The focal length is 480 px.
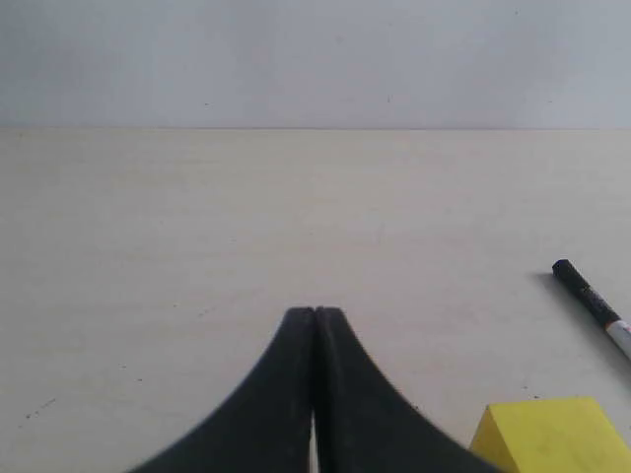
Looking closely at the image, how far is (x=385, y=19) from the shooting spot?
57.1 centimetres

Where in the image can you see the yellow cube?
(552, 437)

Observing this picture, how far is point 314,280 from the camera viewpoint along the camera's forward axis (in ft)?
1.326

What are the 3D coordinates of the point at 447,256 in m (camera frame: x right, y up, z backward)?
(0.120, -0.038, -0.438)

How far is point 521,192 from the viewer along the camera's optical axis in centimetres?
54.0

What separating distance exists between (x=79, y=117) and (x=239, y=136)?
194mm

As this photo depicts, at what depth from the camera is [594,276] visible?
0.423 meters

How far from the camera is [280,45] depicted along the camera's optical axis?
57.5cm

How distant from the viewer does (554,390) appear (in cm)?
32.3

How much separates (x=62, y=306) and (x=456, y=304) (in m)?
0.302

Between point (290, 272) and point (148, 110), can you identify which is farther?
point (148, 110)

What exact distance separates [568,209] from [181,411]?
0.428m

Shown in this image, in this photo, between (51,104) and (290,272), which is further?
(51,104)

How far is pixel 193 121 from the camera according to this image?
0.623 m

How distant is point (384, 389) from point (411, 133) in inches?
24.10

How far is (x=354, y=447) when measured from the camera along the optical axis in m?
0.064

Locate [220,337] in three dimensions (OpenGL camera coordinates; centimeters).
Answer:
(-6.7, -8.8, -34.8)

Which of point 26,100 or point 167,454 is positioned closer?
point 167,454
